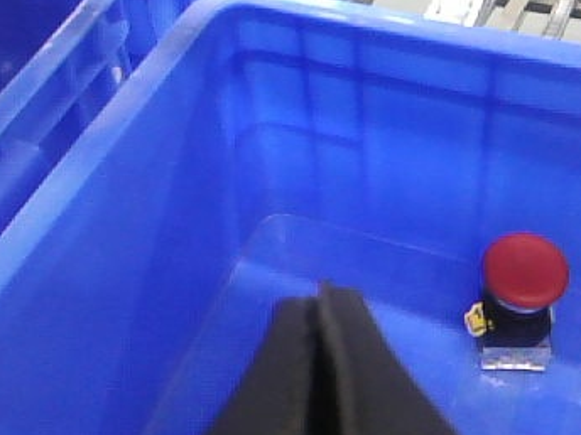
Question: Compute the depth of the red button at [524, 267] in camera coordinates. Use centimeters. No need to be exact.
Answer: 36 centimeters

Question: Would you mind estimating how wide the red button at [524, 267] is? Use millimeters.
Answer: 35 millimeters

